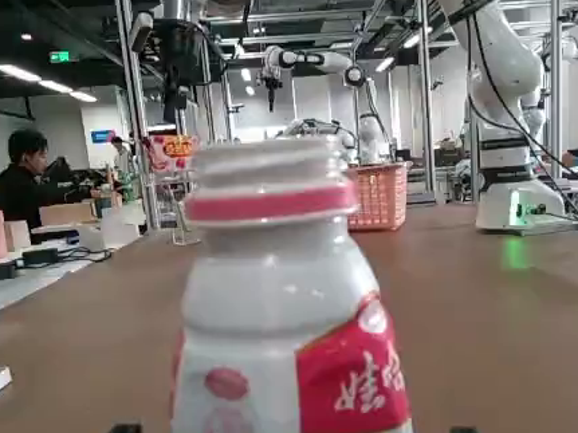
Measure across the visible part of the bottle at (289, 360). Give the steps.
Real size ≈ 5.5 cm
Edge pixels: (175, 366), (397, 356)
Size in the image = sqrt((397 - 175)^2 + (366 - 356)^2) = 222 px
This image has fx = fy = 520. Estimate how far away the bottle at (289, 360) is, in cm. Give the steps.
Depth = focal length * real size / size in the image = 520 * 5.5 / 222 = 12.9 cm
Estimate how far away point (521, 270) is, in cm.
81.0
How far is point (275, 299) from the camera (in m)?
0.12
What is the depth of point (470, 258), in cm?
93.7
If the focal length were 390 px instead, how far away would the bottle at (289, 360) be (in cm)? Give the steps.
Depth = focal length * real size / size in the image = 390 * 5.5 / 222 = 9.7 cm
